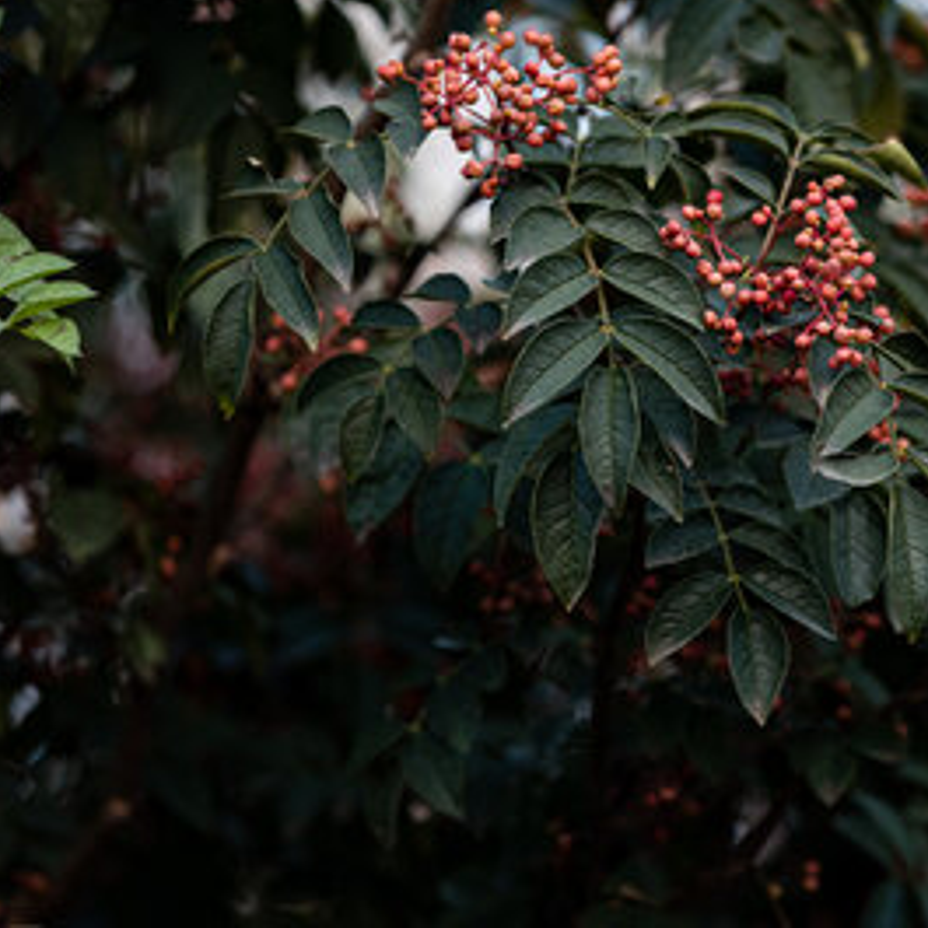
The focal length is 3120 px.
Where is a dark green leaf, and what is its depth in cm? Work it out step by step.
Position in the image: (912, 558)
Edges: (908, 632), (915, 492)
Size in pixels = √((915 - 908)² + (632 - 492)²) = 140 px
Actual size ≈ 3.2 cm
Distance from the camera = focal length × actual size / size in pixels = 3120 × 3.2 / 140 = 71.3 cm
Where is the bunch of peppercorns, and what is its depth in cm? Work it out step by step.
Position in the image: (506, 96)
Edges: (386, 82), (618, 82)
Size in pixels = 618 - 386 = 232 px
Actual size ≈ 5.4 cm
Distance from the camera = focal length × actual size / size in pixels = 3120 × 5.4 / 232 = 72.6 cm
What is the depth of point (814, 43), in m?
0.901
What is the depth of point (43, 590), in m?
0.952
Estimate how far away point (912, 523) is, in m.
0.714
